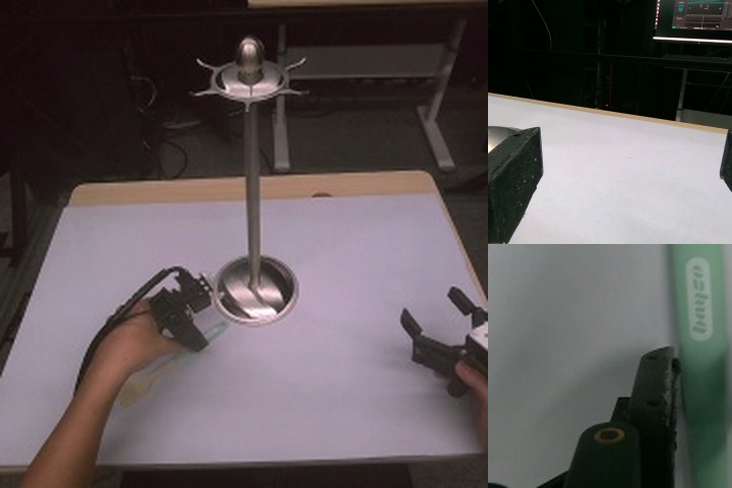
Would you say the spot at pixel (586, 268) sits under 20 centimetres away from the camera?
1: No
2: Yes
Answer: 2: Yes
How far does the camera sit from the mint-green utensil handle at (700, 295)?
1: 12 centimetres
2: 6 centimetres
3: 23 centimetres
4: 3 centimetres
Answer: 1: 12 centimetres
What's the distance between the mint-green utensil handle at (700, 295) and the spot at pixel (586, 268)?
1: 2 centimetres
2: 4 centimetres
3: 7 centimetres
Answer: 2: 4 centimetres
How far does the spot at pixel (559, 249) lie from the point of view of this shot?
1: 12 centimetres
2: 8 centimetres
Answer: 1: 12 centimetres
